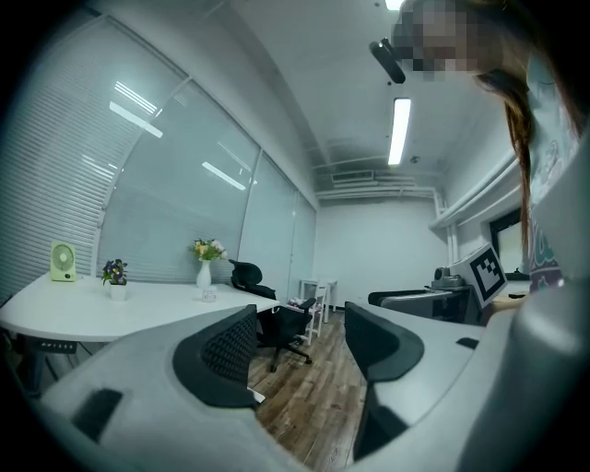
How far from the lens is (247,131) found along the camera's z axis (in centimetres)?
126.4

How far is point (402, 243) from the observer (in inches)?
102.31

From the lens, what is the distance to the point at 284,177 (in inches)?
80.45

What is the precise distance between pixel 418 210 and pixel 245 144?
11.691 ft

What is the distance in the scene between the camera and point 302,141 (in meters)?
2.520

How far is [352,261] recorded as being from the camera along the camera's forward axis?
292.8 cm

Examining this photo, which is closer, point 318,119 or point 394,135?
point 394,135

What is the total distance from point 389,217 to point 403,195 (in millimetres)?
662

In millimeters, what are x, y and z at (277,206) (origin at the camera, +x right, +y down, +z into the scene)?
(-308, -451, 1904)

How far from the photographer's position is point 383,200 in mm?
2955

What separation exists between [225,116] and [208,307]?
5.235ft

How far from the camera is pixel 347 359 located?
1225 millimetres

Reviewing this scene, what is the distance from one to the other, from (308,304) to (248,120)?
6.803 feet

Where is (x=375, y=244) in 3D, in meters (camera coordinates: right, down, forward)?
(1.651, 0.144, 2.819)

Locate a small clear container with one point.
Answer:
(210, 296)

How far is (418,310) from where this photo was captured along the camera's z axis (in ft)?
0.399

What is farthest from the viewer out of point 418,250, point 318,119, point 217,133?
point 418,250

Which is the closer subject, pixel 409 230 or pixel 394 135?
pixel 394 135

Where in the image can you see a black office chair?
(277,323)
